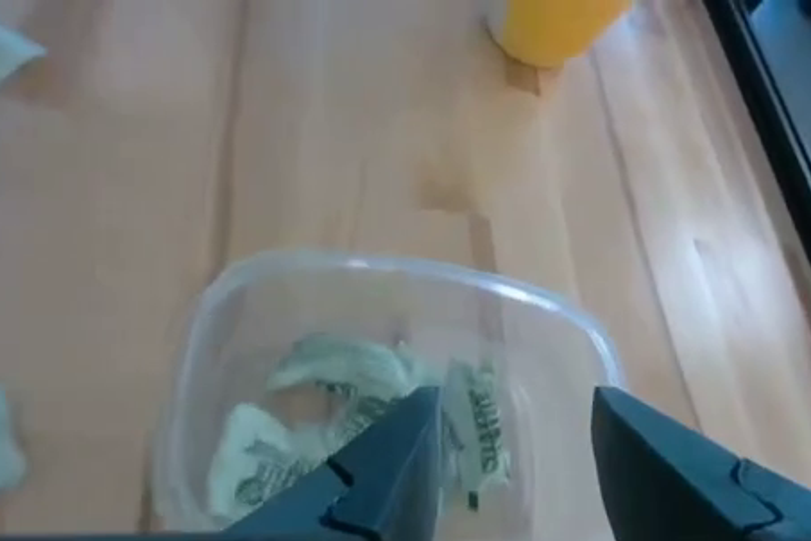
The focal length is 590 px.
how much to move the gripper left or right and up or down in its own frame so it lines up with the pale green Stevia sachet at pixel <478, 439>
1.0 centimeters left, 5.3 centimeters down
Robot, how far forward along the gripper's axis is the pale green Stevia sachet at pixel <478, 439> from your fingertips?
roughly 7.7 centimeters
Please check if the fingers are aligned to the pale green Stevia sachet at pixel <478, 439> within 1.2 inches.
no
